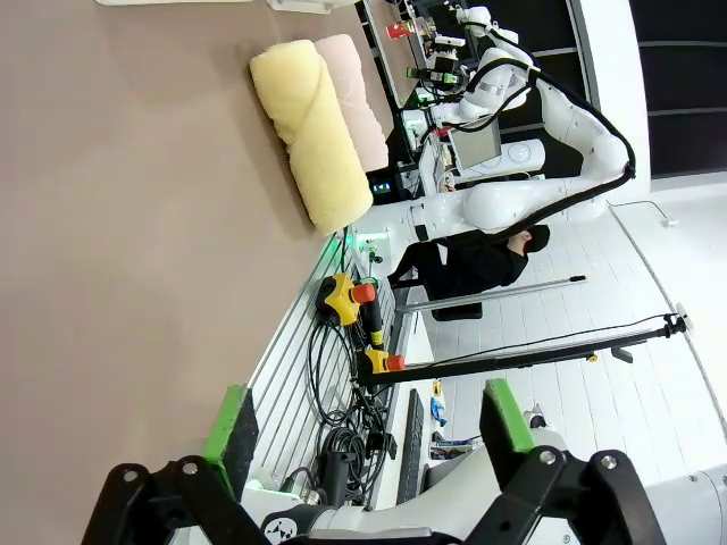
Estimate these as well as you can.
[request] Give the 3D distance separating the point at (144, 150) and the point at (399, 441). In centimetres, please.
[reply] about 93.6 centimeters
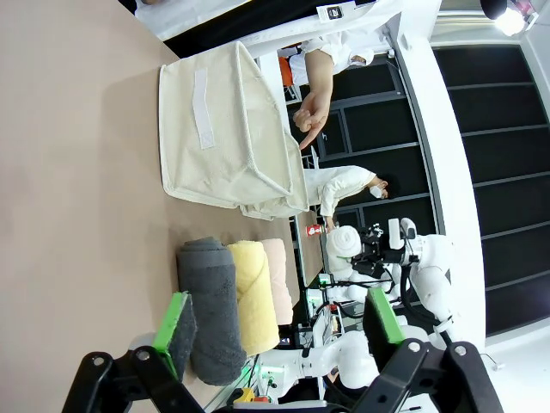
[request] Give the 3D distance separating the point at (49, 143) and the point at (396, 63). In centimetres, please.
[reply] about 511.0 centimeters
